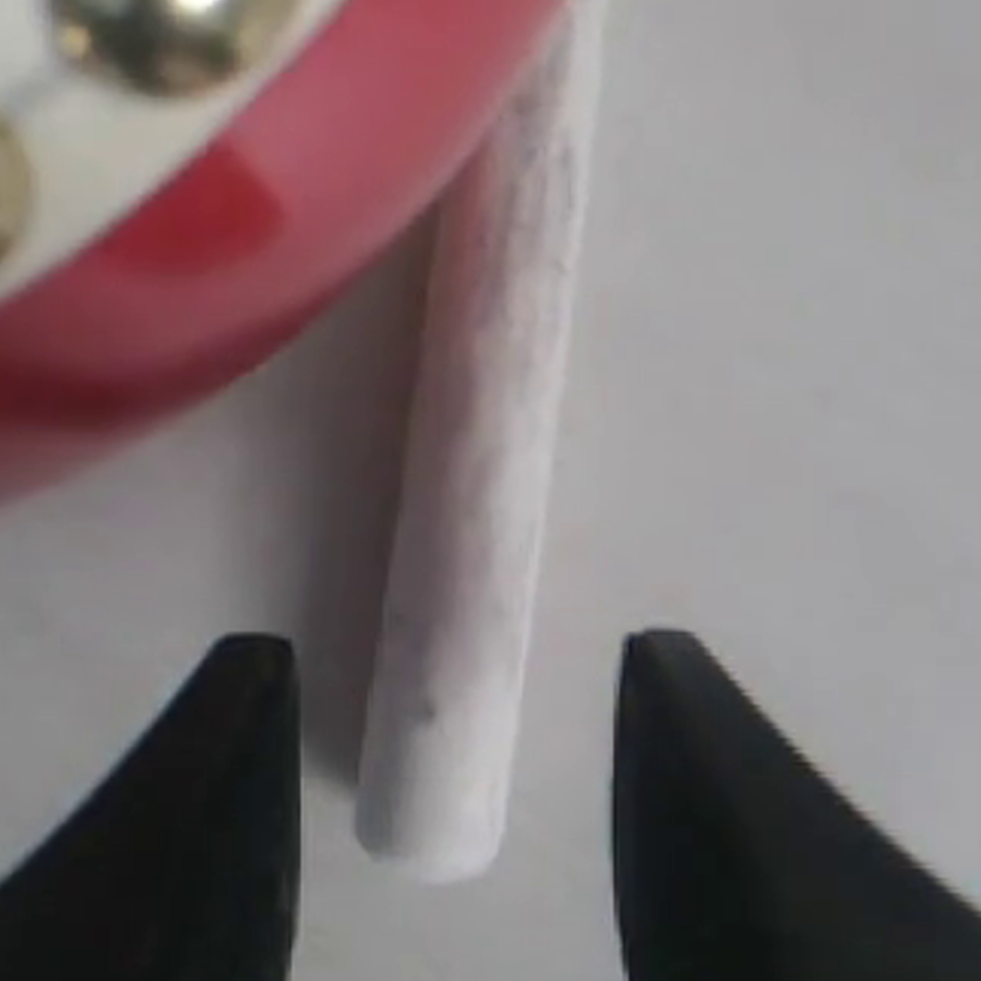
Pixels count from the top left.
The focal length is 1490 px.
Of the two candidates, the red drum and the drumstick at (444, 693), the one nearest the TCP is the drumstick.
